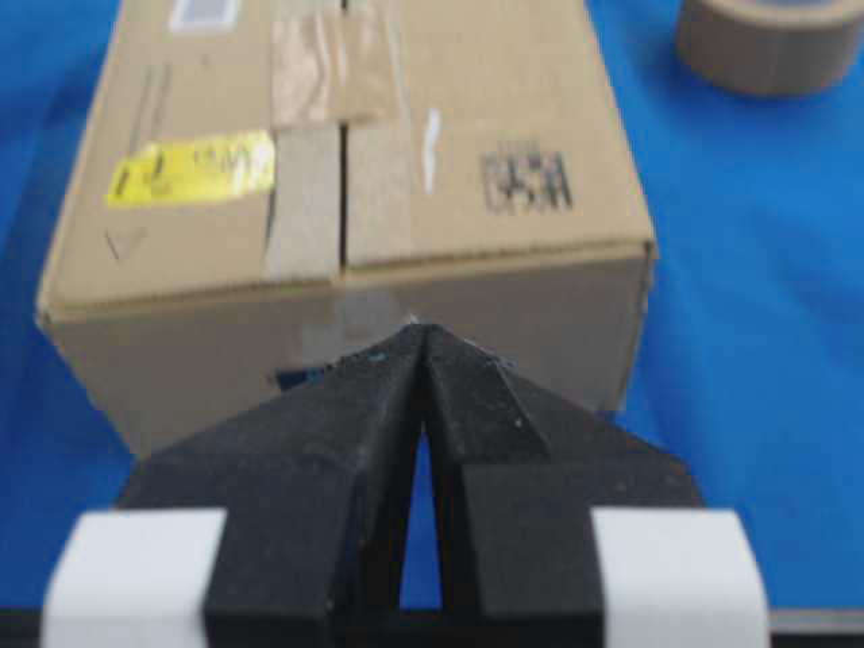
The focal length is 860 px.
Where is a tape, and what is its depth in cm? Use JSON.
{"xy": [223, 168], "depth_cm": 30.7}
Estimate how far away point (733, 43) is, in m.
0.465
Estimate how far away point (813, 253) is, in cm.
39.8
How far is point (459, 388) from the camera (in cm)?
10.7
